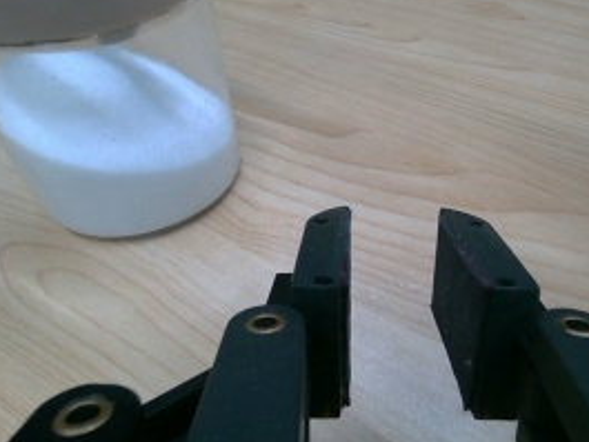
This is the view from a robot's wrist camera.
From the camera, how far is the jar at (105,134), in cm?
15.1 cm.
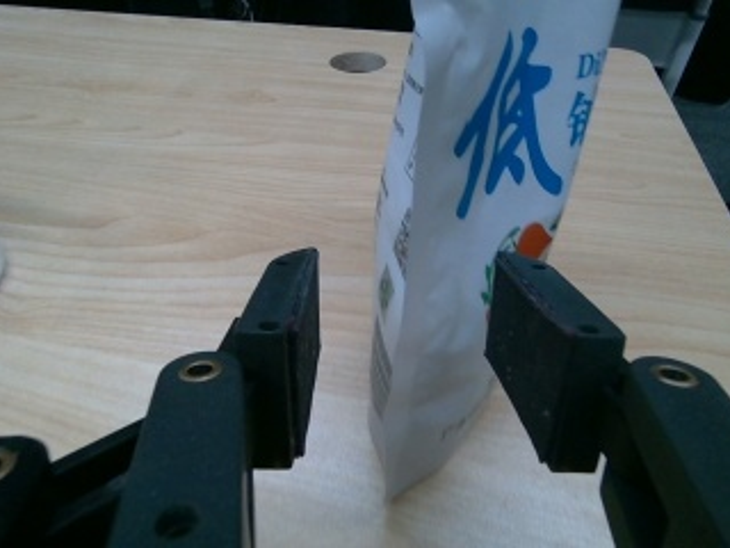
From the camera, how far is the surface at (370,151), in cm?
32.0 cm.
